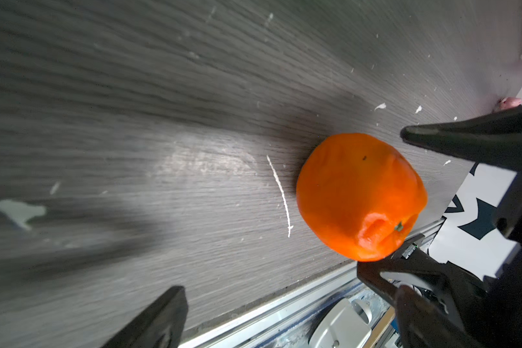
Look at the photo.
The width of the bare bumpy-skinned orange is 7.1 cm.
